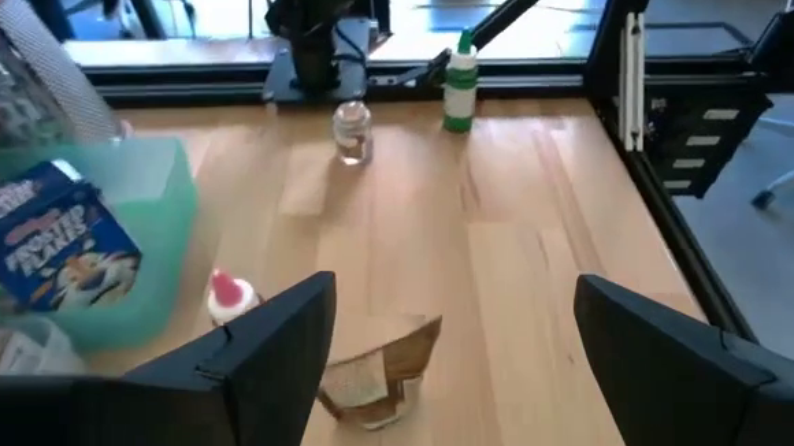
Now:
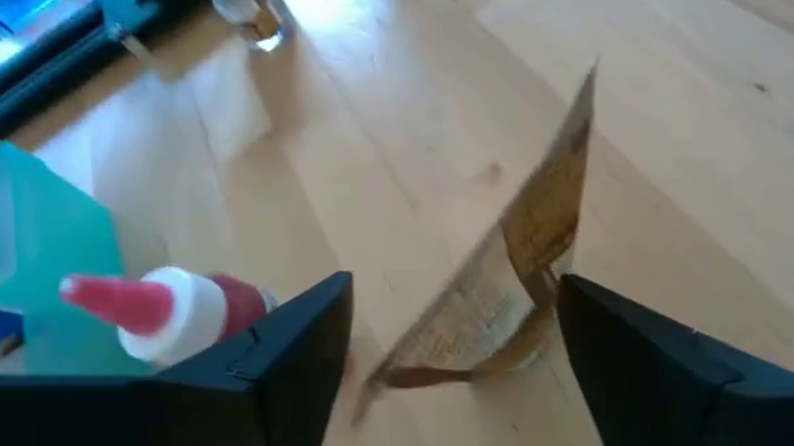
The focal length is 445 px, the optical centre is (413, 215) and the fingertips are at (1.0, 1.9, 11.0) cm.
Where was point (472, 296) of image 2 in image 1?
[360, 370]
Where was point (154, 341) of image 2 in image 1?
[225, 310]
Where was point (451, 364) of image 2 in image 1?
[334, 397]
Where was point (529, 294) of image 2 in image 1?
[387, 388]
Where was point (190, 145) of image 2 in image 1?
[268, 191]
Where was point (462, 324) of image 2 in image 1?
[350, 381]
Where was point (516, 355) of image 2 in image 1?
[367, 417]
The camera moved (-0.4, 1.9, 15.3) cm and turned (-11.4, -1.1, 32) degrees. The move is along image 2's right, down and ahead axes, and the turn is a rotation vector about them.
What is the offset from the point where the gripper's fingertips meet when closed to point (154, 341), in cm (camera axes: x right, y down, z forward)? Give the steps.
Same point in image 1: (225, 310)
Lens distortion: small
With the camera's turn undone = (225, 310) rotated by (11.4, 1.1, -32) degrees = (294, 302)
Shift in x = 294 - 154 = 140 px
Pixels from centre = 294 - 413 = -119 px
Depth = (focal length * move right - pixels from centre * move ahead) / shift = (445 * (-0.4) - (-119) * 15.3) / 140 = (-178 - (-1820.7)) / 140 = 1642.7 / 140 = 11.7 cm
Right of the camera = (x - centre x) * depth / focal length = (154 - 413) * 11.7 / 445 = -6.8 cm
Down from the camera = (y - centre y) * depth / focal length = (341 - 215) * 11.7 / 445 = 3.3 cm
Offset = (right, down, depth) - fingertips = (-6.8, 3.3, 11.7) - (1.0, 1.9, 11.0) = (-7.8, 1.4, 0.7) cm
Would the fingertips close on that exact spot? no
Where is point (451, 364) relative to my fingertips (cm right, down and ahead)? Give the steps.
Same point in image 1: (334, 397)
Lens distortion: too large to triangulate
Depth ~ 13.0 cm
Right of the camera = (x - centre x) * depth / focal length = (451 - 413) * 13.0 / 445 = 1.1 cm
Down from the camera = (y - centre y) * depth / focal length = (364 - 215) * 13.0 / 445 = 4.4 cm
Offset = (right, down, depth) - fingertips = (1.1, 4.4, 13.0) - (1.0, 1.9, 11.0) = (0.1, 2.5, 2.0) cm
Would the fingertips close on that exact spot? no
